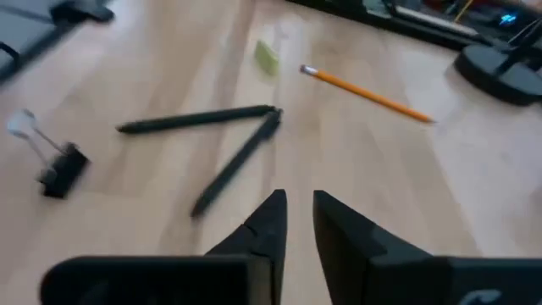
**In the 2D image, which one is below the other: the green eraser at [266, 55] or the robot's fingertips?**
The robot's fingertips

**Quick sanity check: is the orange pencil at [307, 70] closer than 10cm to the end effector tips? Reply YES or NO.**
NO

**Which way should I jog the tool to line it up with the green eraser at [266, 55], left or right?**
Left

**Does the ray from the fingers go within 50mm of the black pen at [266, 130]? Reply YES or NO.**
YES

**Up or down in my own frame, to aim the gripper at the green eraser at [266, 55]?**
Up

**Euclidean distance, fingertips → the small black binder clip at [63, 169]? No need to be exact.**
~16cm

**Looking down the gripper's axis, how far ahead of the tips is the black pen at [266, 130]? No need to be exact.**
~15cm

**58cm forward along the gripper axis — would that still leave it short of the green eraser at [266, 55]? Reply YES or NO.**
NO

